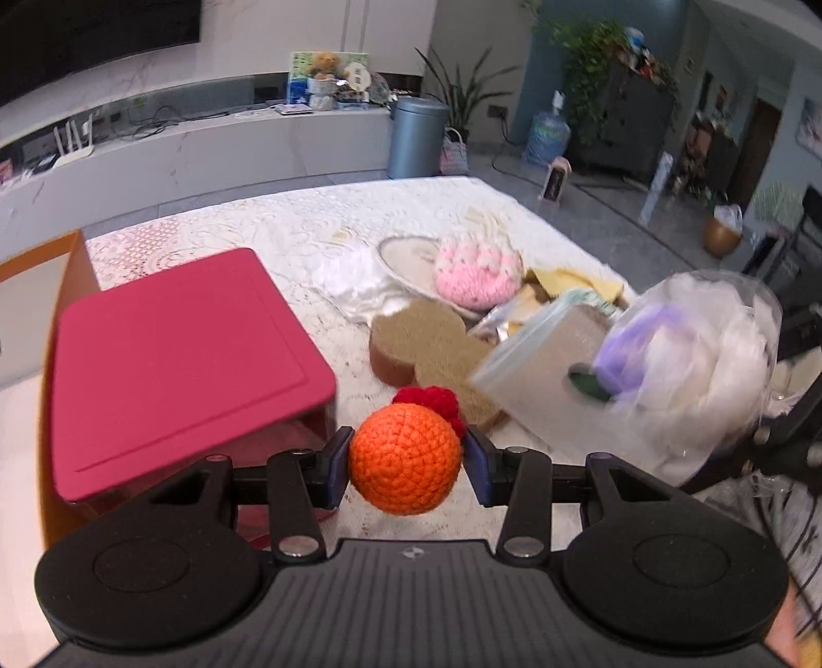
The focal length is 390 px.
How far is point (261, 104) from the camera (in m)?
1.50
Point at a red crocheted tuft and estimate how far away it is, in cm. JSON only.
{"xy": [441, 400], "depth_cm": 14.7}
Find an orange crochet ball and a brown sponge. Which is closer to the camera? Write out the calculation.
Orange crochet ball: pixel (404, 453), depth ≈ 12.1 cm
Brown sponge: pixel (421, 344), depth ≈ 28.7 cm
Depths: 12.1 < 28.7
Closer to the camera: orange crochet ball
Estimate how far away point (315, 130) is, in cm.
151.1
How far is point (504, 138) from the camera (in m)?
2.44
